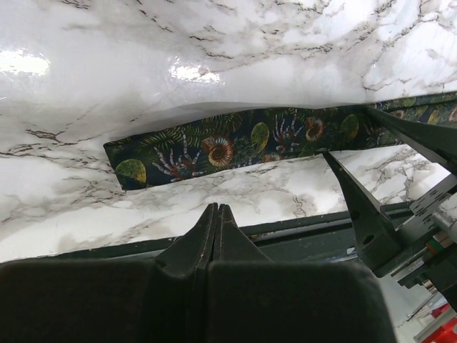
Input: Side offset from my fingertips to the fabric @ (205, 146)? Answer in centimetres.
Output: 1.1 cm left
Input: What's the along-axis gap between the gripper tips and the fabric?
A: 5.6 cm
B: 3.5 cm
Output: A
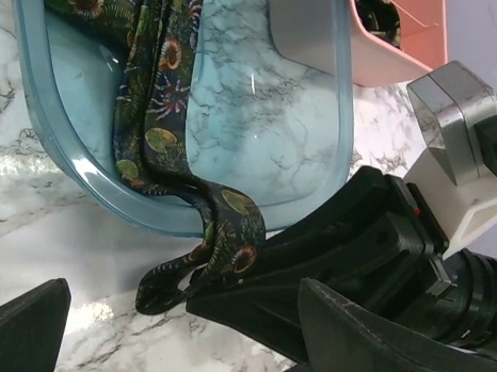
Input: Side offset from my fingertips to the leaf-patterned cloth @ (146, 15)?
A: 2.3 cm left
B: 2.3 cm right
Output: A
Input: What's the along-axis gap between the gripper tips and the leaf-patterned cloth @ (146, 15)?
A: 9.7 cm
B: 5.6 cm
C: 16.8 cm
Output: C
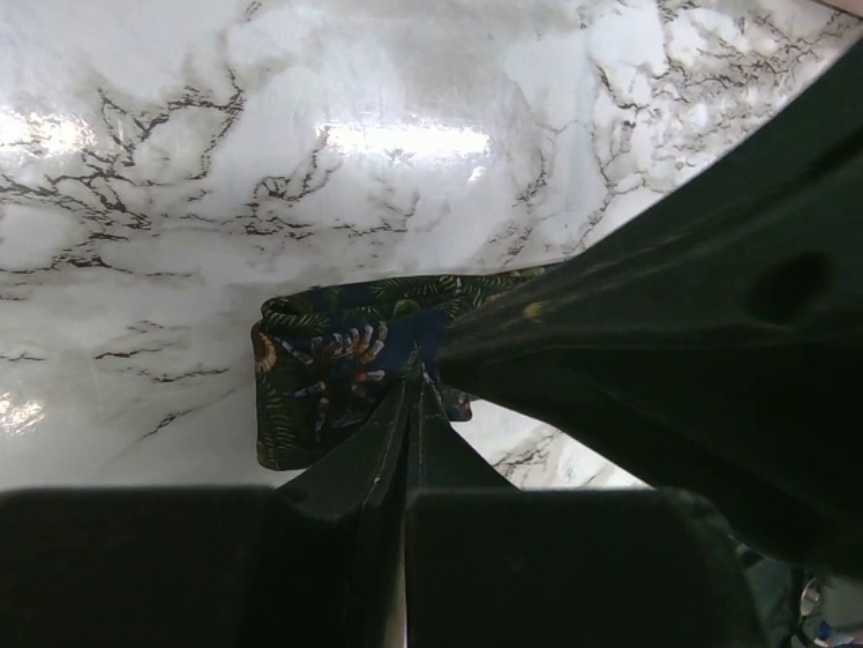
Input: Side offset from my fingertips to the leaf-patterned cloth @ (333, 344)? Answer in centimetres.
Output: 2.0 cm left
